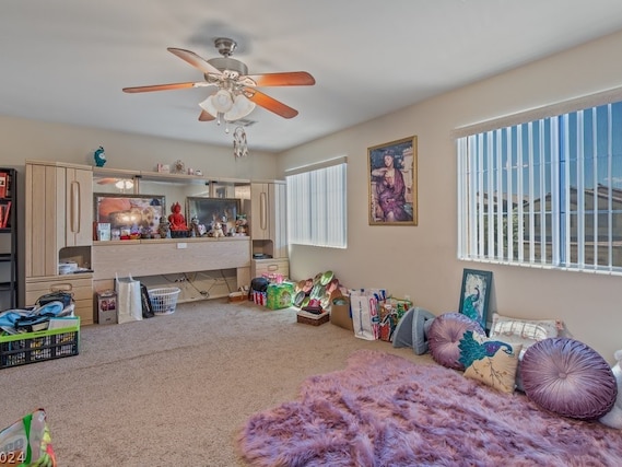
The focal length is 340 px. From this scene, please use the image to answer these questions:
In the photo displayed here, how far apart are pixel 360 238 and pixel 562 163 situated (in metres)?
2.26

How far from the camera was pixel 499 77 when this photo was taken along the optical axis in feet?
9.65

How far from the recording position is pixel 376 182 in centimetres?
413

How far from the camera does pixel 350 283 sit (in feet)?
14.9

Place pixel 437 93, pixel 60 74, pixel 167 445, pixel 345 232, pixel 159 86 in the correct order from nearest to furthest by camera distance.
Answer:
pixel 167 445 → pixel 159 86 → pixel 60 74 → pixel 437 93 → pixel 345 232

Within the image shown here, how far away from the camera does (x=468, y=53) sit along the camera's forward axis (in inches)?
101

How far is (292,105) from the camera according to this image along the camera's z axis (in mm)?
3642

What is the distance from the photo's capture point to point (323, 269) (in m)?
4.98

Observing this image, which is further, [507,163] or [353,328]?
[353,328]

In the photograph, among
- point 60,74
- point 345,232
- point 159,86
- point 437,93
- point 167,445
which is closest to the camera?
point 167,445

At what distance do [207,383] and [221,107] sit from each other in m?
2.02

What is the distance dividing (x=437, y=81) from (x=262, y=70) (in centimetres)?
157

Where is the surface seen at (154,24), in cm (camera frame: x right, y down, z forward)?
(-99, -131, 212)

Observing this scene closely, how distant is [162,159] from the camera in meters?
4.90

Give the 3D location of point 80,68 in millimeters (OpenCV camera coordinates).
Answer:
(-1859, -1329, 2701)

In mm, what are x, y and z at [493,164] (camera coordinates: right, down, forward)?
(1624, -613, 3042)

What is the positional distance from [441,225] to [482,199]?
47cm

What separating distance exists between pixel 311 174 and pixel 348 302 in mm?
2288

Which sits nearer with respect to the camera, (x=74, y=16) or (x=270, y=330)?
(x=74, y=16)

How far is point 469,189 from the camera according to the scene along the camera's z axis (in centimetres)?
323

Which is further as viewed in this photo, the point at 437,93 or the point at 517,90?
the point at 437,93

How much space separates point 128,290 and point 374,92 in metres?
3.58

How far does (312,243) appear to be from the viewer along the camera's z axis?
17.2 feet
